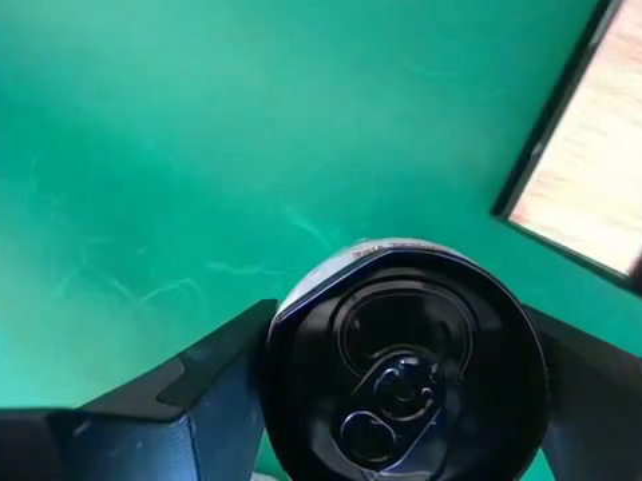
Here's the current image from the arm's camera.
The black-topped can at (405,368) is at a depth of 0.08 metres.
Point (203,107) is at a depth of 0.27 metres.
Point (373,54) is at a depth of 0.24 metres.
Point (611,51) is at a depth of 0.17 metres.
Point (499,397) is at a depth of 0.08 metres.
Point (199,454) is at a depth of 0.06 metres.
